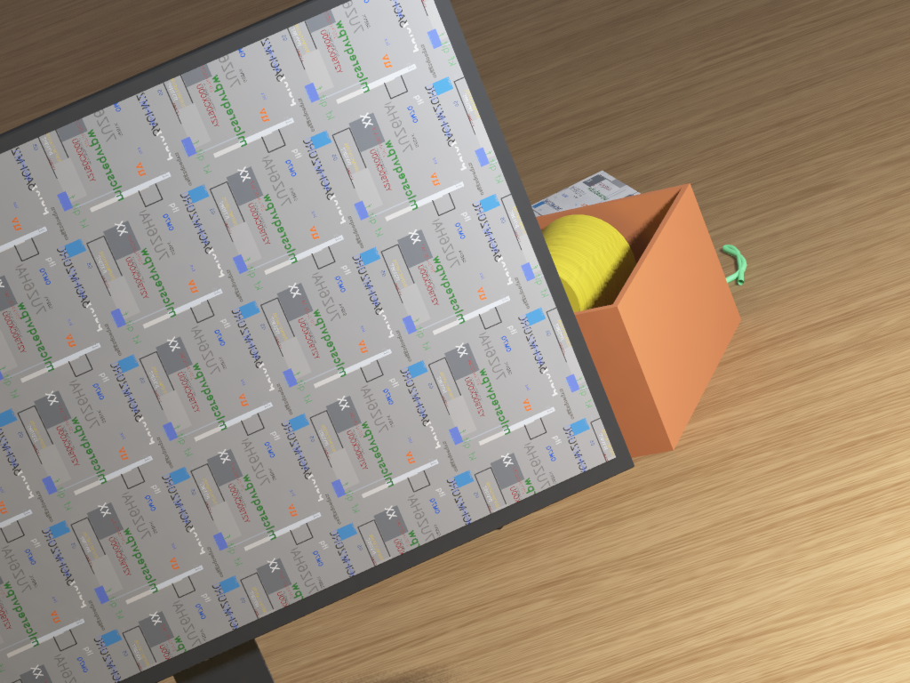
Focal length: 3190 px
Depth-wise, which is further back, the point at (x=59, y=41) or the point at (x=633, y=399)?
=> point at (x=59, y=41)
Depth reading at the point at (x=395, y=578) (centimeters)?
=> 228
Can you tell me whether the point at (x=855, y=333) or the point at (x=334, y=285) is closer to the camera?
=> point at (x=334, y=285)
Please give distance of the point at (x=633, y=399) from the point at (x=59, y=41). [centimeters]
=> 190
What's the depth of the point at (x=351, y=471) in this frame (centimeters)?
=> 196
